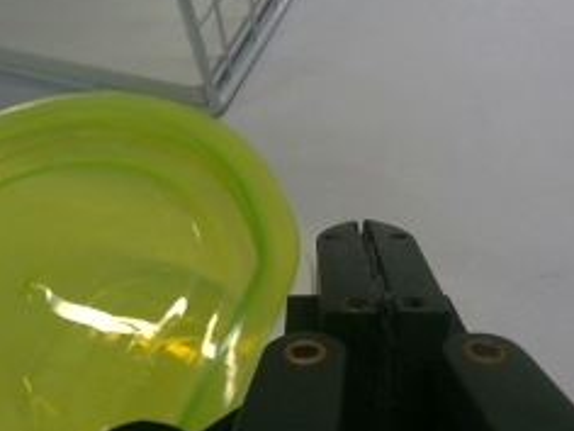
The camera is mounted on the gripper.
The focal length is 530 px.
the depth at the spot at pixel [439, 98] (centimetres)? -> 20.7 centimetres
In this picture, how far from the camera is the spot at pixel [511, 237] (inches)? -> 6.7 inches
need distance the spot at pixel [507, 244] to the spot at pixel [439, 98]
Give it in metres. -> 0.068 metres
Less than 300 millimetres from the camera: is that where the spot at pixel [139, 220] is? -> yep
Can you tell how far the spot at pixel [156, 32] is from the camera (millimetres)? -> 224 millimetres
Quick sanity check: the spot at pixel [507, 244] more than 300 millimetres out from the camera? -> nope
